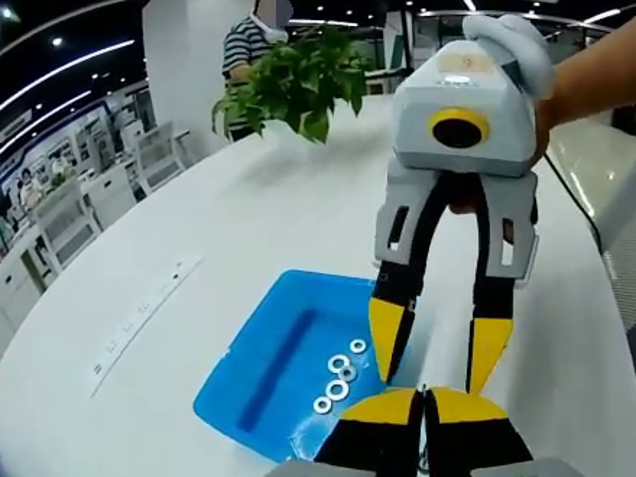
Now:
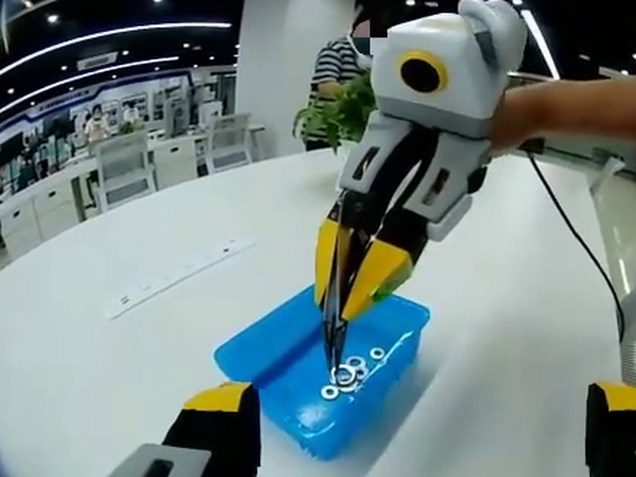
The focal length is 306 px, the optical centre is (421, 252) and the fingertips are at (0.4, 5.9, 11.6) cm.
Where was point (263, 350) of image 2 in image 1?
[241, 382]
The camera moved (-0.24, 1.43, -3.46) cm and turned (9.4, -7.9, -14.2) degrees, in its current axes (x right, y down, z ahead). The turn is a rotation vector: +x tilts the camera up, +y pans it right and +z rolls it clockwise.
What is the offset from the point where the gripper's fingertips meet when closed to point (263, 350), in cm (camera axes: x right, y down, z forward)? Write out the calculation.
Same point in image 1: (241, 382)
Lens distortion: noticeable, but triangulation still works here
Corrected for the turn = (241, 382) rotated by (-9.4, 7.9, 14.2) degrees = (252, 388)
Parallax in y = 388 - 350 = 38 px
Pixels from centre = 388 - 252 = 136 px
Depth = (focal length × move down - pixels from centre × move ahead) / parallax = (306 × 1.43 - 136 × (-3.46)) / 38 = (437.58 - (-470.56)) / 38 = 908.14 / 38 = 23.9 cm
Right of the camera ≈ -14.2 cm
Down from the camera ≈ 8.8 cm
From the fingertips = (right, down, depth) - fingertips = (-14.2, 8.8, 23.9) - (0.4, 5.9, 11.6) = (-14.6, 2.9, 12.3) cm
Between the fingers? no
